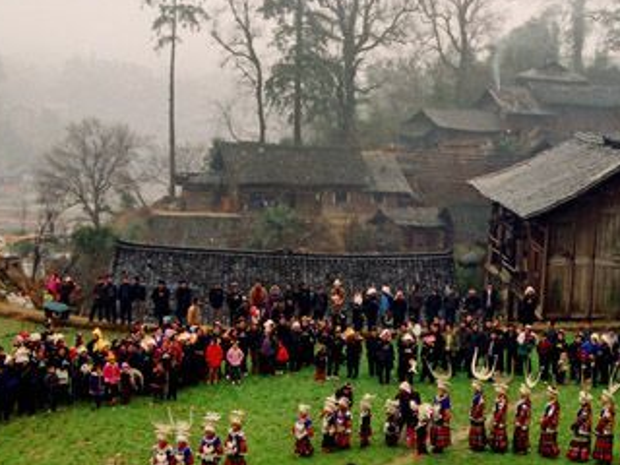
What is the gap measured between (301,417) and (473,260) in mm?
26608

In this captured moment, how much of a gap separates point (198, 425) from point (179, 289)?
9.33m

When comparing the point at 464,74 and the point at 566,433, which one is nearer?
the point at 566,433

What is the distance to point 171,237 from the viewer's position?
53.9 metres

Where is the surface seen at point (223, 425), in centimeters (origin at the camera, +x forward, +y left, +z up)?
(2187, 186, -421)

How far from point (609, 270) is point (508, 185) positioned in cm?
672

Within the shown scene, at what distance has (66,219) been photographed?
7823 cm

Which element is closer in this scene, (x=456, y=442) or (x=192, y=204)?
(x=456, y=442)

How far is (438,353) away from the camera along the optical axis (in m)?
25.0

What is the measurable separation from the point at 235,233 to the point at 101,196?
11912mm

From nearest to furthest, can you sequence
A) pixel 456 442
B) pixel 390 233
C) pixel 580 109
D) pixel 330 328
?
pixel 456 442 < pixel 330 328 < pixel 390 233 < pixel 580 109

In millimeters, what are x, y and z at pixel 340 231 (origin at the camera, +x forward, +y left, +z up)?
(53785, -1657, 46)

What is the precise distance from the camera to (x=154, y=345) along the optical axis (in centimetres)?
2357

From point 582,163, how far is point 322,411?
53.0ft

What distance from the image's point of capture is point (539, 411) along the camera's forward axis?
74.6 feet

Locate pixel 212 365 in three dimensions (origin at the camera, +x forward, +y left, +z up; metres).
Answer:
(24.73, 2.37, -3.27)

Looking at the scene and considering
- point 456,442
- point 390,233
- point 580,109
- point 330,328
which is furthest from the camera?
point 580,109

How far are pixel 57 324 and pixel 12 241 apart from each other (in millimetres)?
24198

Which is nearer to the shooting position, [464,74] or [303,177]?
[303,177]

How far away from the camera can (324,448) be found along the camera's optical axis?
2005cm

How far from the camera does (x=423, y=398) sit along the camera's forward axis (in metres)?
23.5

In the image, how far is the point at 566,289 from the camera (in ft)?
103

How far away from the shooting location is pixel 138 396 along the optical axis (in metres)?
23.8
